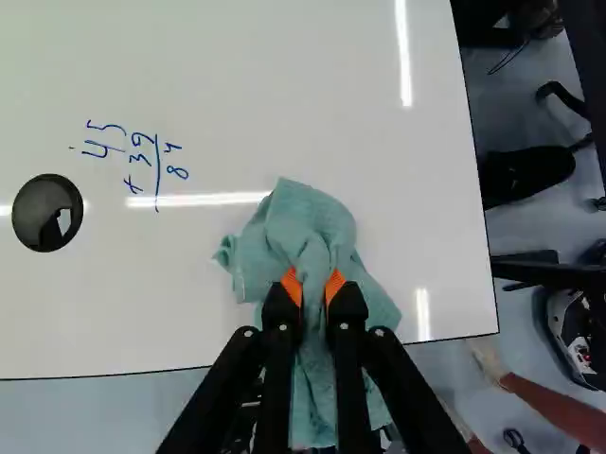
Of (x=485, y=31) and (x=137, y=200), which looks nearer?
(x=137, y=200)

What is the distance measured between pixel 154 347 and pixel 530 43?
1.939m

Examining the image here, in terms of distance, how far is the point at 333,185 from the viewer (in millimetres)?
262

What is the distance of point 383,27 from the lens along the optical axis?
0.272m

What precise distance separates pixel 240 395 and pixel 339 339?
56mm

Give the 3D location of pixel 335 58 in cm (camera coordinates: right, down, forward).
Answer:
(2.8, -21.4, 26.8)

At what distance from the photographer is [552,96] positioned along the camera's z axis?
1106 millimetres

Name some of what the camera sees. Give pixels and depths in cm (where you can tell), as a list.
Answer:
- sum (158, 170): 25.6 cm
- green towel (317, 213)
- black round fitting (43, 227)
- white table (283, 76): 26.5 cm

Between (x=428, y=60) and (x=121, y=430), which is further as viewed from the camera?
(x=121, y=430)

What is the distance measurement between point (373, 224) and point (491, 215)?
1.142 meters

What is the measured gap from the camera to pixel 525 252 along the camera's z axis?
1080 mm

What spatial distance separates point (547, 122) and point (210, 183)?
1638 millimetres

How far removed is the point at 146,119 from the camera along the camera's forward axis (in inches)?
10.14

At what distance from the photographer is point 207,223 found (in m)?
0.256

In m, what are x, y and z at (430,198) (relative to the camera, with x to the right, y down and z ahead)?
(0.139, -0.046, 0.266)

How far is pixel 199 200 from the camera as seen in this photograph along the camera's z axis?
256 millimetres

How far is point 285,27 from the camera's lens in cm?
26.7

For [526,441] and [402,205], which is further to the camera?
[526,441]
